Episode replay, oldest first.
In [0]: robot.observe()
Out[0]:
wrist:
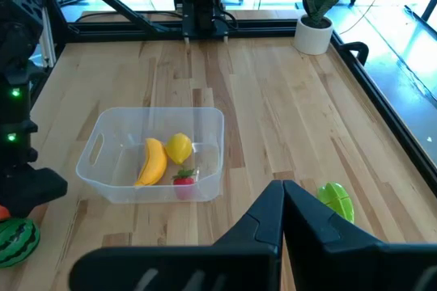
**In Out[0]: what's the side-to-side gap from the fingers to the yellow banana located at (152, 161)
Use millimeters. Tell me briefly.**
Maybe 181 mm to the left.

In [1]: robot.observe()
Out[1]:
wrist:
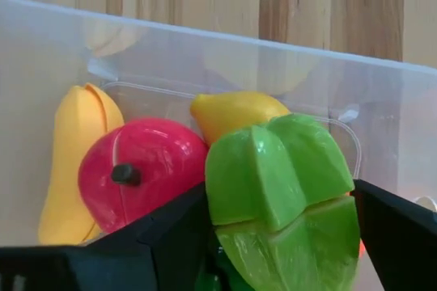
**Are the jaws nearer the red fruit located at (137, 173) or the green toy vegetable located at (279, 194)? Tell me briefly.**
It would be the green toy vegetable.

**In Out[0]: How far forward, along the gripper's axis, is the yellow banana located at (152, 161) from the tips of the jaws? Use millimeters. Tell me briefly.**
291 mm or so.

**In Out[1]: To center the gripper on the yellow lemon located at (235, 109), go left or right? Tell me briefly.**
For the yellow lemon located at (235, 109), it's left.

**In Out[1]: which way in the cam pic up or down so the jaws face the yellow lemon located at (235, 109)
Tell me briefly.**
Direction: up.

